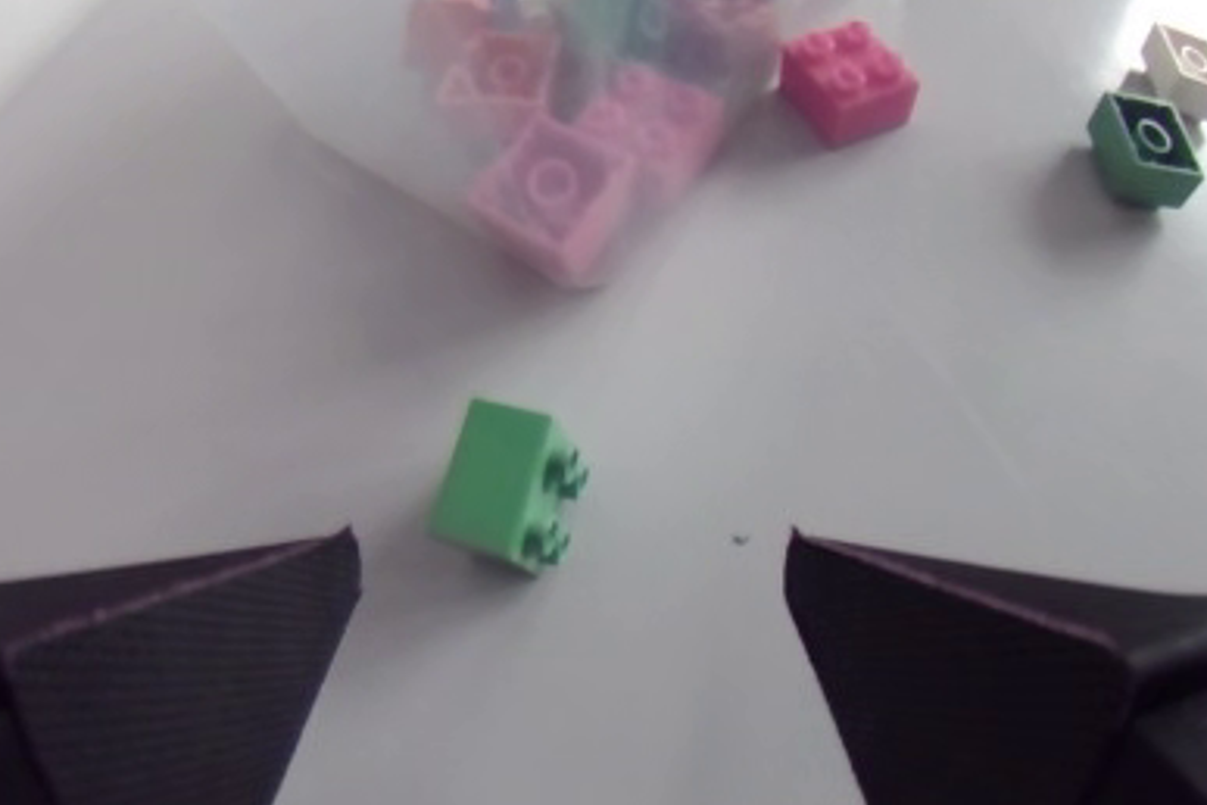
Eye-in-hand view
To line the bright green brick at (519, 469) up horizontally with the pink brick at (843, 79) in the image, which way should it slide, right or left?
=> Right.
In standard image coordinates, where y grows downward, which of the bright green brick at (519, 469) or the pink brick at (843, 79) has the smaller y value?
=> The pink brick.
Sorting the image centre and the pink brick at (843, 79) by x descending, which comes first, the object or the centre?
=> The object.
